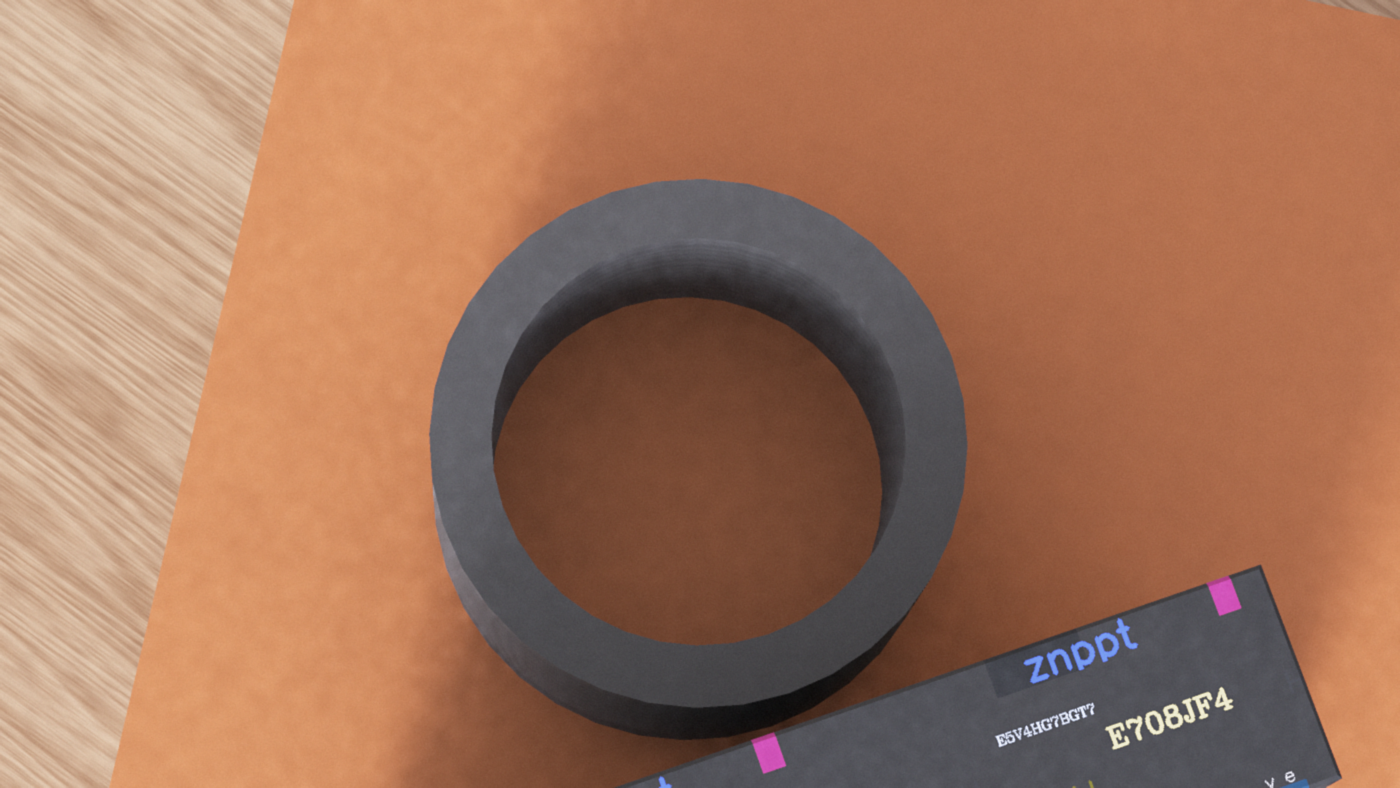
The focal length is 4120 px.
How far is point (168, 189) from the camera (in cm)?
127.5
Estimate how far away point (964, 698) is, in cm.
70.8
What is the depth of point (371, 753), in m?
0.79
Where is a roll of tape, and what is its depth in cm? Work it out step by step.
Pixel: (770, 278)
Endpoints: (680, 180), (718, 737)
Apparent span = √((718 − 680)² + (737 − 180)²) = 558 px
Actual span ≈ 10.5 cm
Distance = focal length × actual span / apparent span = 4120 × 10.5 / 558 = 77.5 cm
